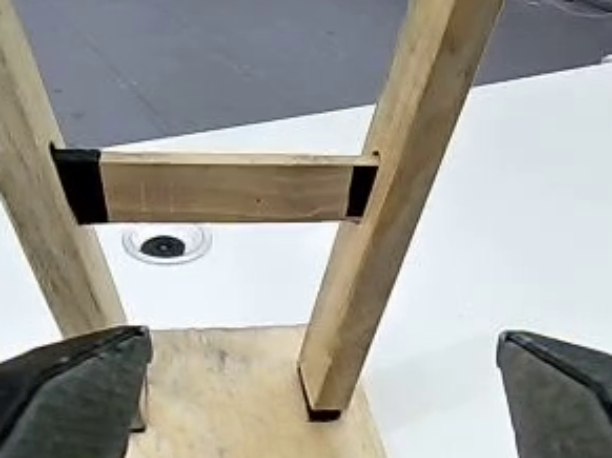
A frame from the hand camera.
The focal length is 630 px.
The segment joining the surface at (284, 139) and the surface at (89, 412) has a length of 50 cm.
The real-world distance between the surface at (41, 364) and the surface at (415, 444) is approximately 25 cm.
The surface at (280, 326) has a depth from the camera of 35 cm.
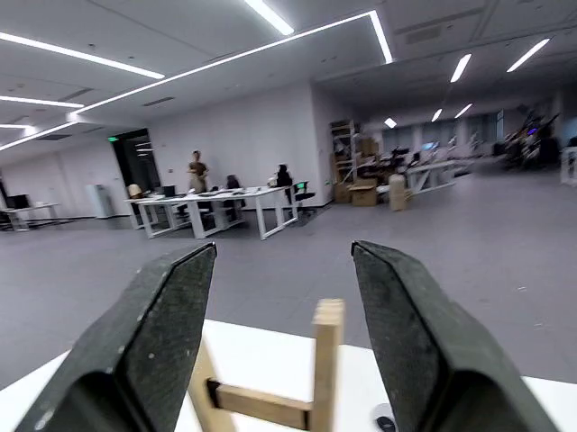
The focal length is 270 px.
The segment joining the surface at (153, 297) and the surface at (205, 259) has a length of 3 cm.
The real-world distance between the surface at (552, 416) and the surface at (140, 285) is approximately 51 cm.
The surface at (175, 380) has a depth from the camera of 7 cm.
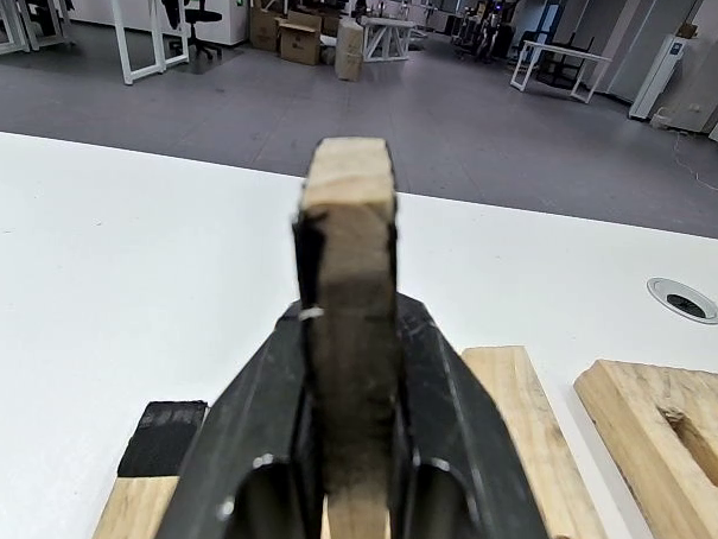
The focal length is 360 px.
The segment joining the surface at (91, 481) and the surface at (271, 182) has a length of 28 cm.
The real-world distance between the surface at (484, 340) and the surface at (17, 506) is approximately 23 cm.
The surface at (17, 506) has a depth from the camera of 13 cm.
